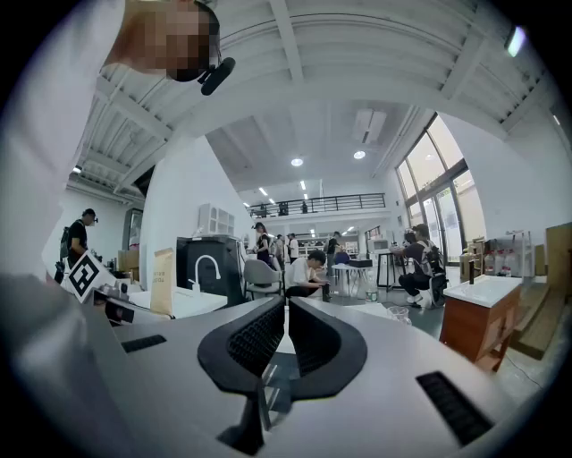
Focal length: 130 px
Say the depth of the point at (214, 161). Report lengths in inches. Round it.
Approx. 118 inches
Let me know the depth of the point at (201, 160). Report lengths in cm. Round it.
Approx. 253 centimeters
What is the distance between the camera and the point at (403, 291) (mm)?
Approx. 1847 millimeters
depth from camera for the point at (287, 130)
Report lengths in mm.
Approx. 4198 millimeters
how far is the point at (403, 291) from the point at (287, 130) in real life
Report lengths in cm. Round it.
Approx. 564 centimeters
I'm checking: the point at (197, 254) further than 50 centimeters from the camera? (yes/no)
Yes
